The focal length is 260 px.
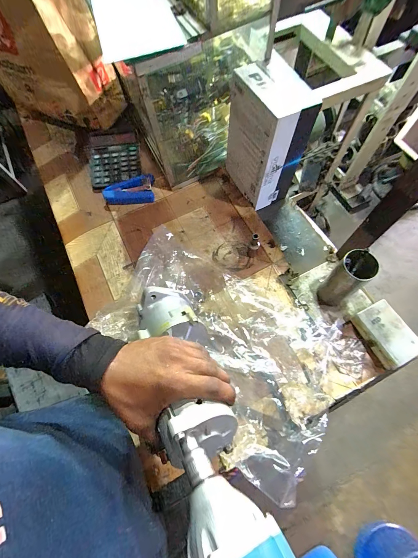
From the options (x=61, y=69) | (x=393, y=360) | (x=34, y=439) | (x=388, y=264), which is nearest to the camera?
(x=34, y=439)

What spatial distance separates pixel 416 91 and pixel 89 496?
181.8cm

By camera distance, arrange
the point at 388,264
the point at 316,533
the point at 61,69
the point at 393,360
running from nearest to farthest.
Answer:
the point at 393,360, the point at 61,69, the point at 316,533, the point at 388,264

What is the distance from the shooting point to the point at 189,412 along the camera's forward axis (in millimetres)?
260

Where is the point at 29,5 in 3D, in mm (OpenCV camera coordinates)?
(-324, -493, 462)

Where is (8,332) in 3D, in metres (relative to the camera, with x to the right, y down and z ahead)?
(-0.206, 0.055, 0.263)

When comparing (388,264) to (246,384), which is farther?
(388,264)

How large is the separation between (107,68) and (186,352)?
2.207 feet

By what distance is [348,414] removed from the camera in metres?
1.070

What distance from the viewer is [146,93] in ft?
1.295

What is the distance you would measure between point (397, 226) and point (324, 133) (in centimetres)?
75.2

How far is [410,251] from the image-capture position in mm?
1493

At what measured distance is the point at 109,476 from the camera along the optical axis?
12.15 inches

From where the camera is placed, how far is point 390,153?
1.395 meters

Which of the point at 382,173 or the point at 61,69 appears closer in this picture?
the point at 61,69

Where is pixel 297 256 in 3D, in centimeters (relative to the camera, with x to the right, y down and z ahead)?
(18.2, -4.6, 52.5)

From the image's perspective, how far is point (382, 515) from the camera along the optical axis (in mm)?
1083

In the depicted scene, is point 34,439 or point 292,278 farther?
point 292,278

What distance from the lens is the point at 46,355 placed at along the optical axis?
271mm

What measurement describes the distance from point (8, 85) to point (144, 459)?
36.90 inches

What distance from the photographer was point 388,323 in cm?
43.3

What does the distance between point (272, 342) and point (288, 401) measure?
0.095m

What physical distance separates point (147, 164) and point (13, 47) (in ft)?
1.192
